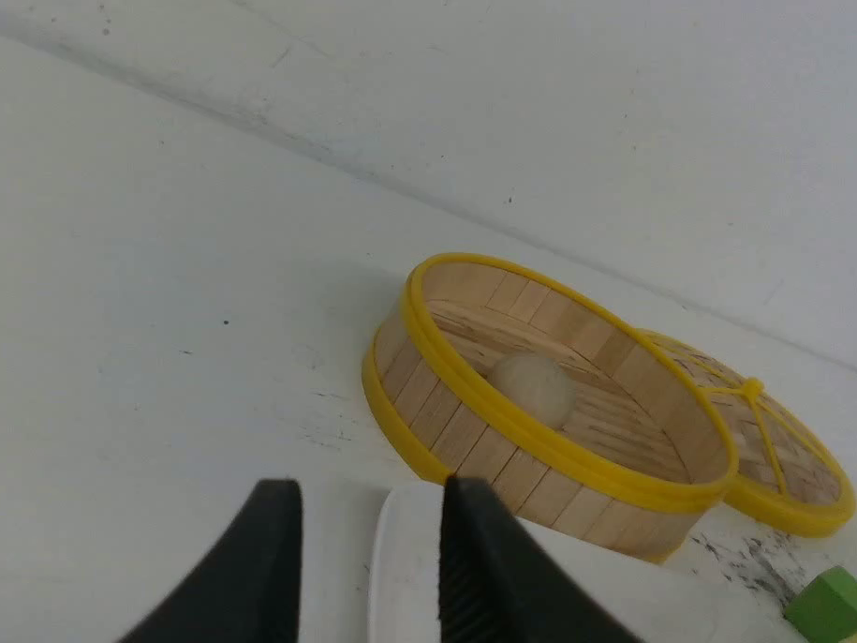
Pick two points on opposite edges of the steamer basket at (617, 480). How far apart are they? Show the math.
Actual size: about 21.5 cm
Edge pixels: (377, 331), (731, 483)
Apparent size = sqrt((731 - 377)^2 + (483 - 331)^2) = 385 px
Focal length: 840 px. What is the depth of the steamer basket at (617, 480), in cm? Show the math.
Depth = focal length * actual size / apparent size = 840 * 21.5 / 385 = 46.9 cm
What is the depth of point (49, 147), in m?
0.588
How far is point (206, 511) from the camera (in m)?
0.372
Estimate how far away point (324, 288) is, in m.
0.597
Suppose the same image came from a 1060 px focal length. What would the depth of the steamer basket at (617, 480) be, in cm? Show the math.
Depth = focal length * actual size / apparent size = 1060 * 21.5 / 385 = 59.2 cm
